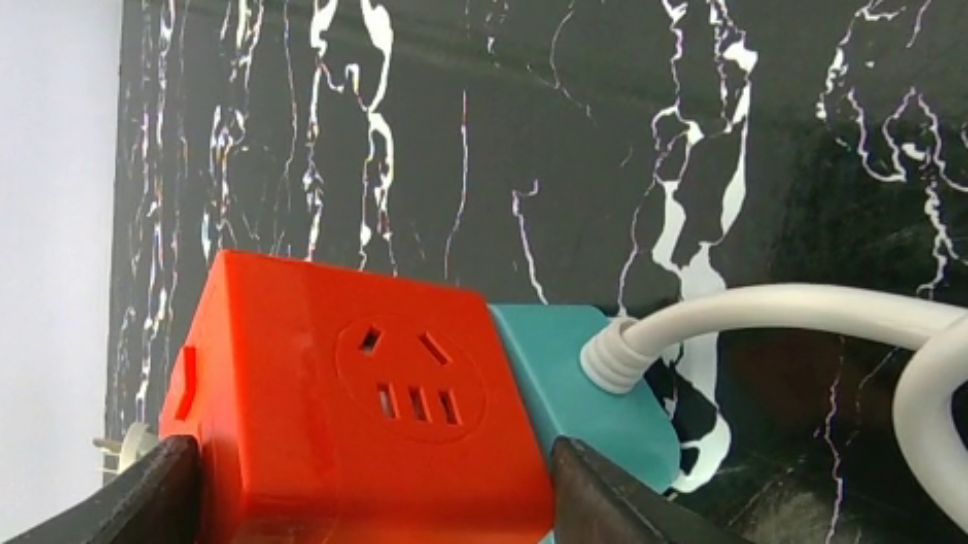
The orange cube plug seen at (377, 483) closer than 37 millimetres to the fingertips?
yes
